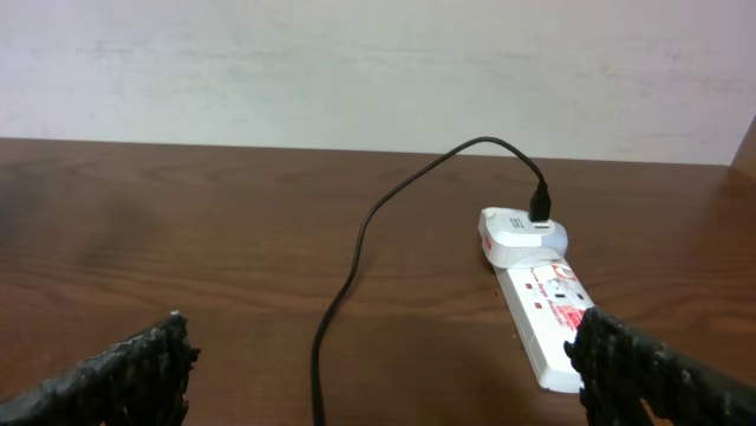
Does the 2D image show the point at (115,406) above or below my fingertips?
below
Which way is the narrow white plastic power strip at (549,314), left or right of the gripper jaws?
right
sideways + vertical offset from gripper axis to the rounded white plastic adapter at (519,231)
right: 4.8 inches, then down: 3.2 inches
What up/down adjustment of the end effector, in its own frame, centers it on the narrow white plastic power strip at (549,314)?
down: 4.7 inches
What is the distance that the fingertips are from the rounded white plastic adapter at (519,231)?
approximately 10.5 inches
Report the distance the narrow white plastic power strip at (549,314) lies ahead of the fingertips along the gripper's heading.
approximately 6.3 inches
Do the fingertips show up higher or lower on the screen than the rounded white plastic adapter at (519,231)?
lower
